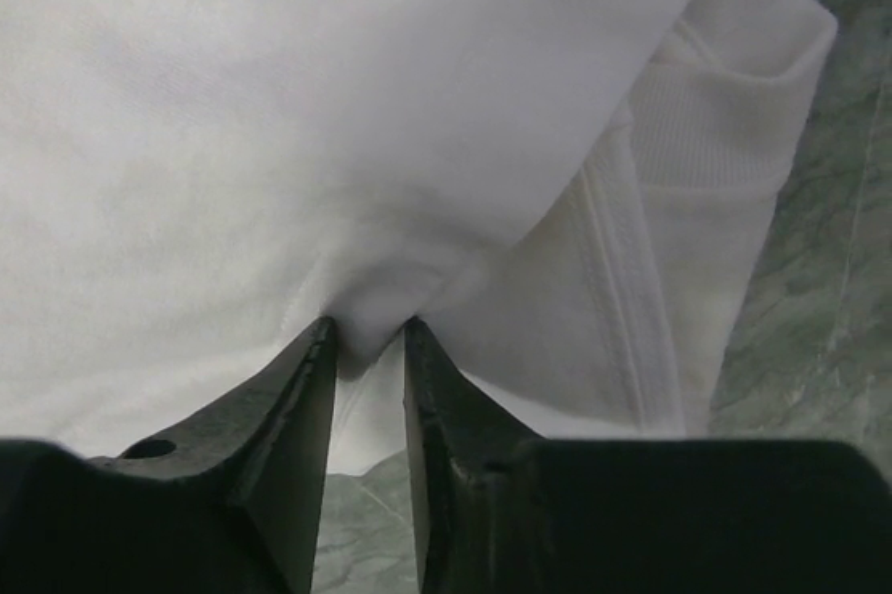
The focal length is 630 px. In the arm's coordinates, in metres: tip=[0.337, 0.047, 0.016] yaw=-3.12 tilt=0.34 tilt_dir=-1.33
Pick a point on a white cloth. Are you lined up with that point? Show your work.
White cloth: at (188, 116)
Going straight down, the gripper lands at: (368, 335)
Offset right in the image ≈ -0.033 m
Offset up in the image ≈ 0.055 m
Image right, in the arm's axes = (cos(yaw), sin(yaw)) = (cos(-3.12), sin(-3.12)) = (-1.000, -0.022)
Image up, in the arm's axes = (-sin(yaw), cos(yaw)) = (0.022, -1.000)
Move = offset right · image right + offset up · image up = -0.033 · (-1.000, -0.022) + 0.055 · (0.022, -1.000) = (0.034, -0.054) m
Target = tip + move = (0.337, 0.047) + (0.034, -0.054) = (0.371, -0.007) m
Distance to move = √(0.034² + (-0.054)²) = 0.064 m
Lined up (within 0.02 m)? 0.064 ≥ 0.02, so no
